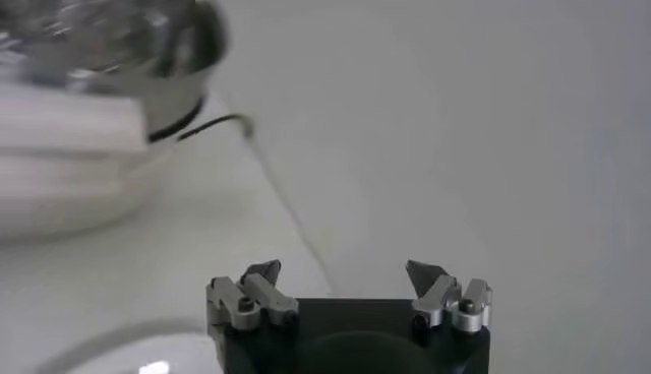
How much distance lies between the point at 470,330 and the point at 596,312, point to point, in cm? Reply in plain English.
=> I get 23 centimeters.
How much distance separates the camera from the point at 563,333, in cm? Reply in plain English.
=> Estimated at 31 centimeters.
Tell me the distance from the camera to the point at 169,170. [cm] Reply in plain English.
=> The point at 169,170 sits about 42 centimeters away.
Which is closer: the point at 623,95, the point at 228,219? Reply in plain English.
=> The nearer one is the point at 623,95.
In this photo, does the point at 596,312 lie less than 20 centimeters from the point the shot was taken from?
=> Nope.
